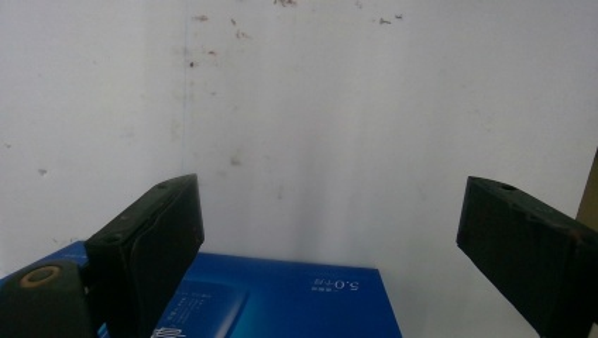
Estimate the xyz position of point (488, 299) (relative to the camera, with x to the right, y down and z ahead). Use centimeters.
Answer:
(15.0, 10.3, 24.1)

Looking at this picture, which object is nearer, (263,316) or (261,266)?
(263,316)

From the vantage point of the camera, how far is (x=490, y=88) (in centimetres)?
21.0

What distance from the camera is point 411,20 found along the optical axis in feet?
0.671

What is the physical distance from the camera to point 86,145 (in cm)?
23.4

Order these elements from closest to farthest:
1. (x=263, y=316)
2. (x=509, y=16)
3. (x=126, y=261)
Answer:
(x=126, y=261), (x=263, y=316), (x=509, y=16)

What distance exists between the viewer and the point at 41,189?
244 mm

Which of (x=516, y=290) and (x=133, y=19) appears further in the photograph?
(x=133, y=19)

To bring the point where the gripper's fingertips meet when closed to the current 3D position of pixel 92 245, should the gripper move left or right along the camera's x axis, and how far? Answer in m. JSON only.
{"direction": "left", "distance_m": 0.049}

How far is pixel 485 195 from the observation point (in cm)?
8.1

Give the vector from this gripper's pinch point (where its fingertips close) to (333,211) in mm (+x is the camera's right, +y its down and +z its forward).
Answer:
(16, 25, 120)

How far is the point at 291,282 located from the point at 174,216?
6.12 inches

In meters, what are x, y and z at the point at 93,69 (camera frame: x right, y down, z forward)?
(-0.151, -0.073, 0.223)

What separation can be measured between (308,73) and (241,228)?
0.418ft

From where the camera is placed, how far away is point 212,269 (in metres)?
0.224

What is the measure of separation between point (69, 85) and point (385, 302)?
0.897ft

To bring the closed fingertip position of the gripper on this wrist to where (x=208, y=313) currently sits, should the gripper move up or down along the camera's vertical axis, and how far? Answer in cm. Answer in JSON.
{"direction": "down", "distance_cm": 7.6}

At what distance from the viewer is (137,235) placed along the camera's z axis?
0.063m

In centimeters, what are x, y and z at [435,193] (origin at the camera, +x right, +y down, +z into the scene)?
(10.1, 1.8, 22.6)

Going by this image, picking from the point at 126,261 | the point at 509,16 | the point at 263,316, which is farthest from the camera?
the point at 509,16

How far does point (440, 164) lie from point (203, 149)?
0.574 ft

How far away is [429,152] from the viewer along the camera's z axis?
0.221m

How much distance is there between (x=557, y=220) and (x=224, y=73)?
0.669ft

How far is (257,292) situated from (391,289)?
4.34 inches

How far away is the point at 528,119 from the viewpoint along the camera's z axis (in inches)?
8.40

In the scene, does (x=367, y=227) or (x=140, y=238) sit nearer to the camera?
(x=140, y=238)

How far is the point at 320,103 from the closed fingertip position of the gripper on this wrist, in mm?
118
